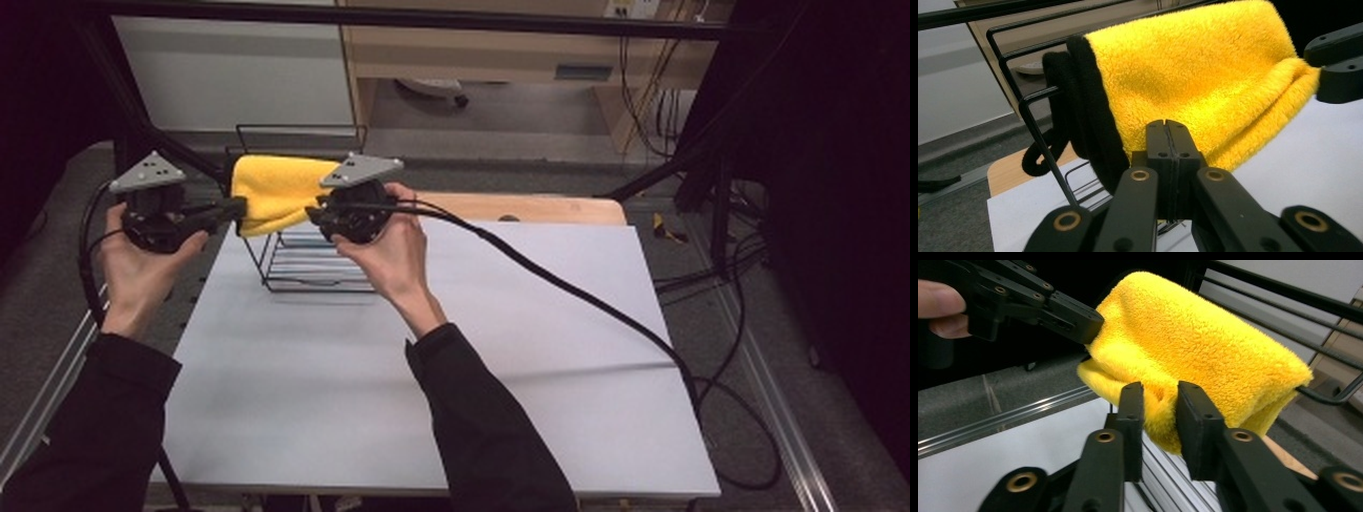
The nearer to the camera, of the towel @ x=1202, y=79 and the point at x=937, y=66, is the towel @ x=1202, y=79.
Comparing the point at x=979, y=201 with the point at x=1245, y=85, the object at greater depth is the point at x=979, y=201.
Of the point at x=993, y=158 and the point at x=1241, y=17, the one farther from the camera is the point at x=993, y=158.
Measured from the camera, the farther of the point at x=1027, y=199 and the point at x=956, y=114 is the point at x=956, y=114.
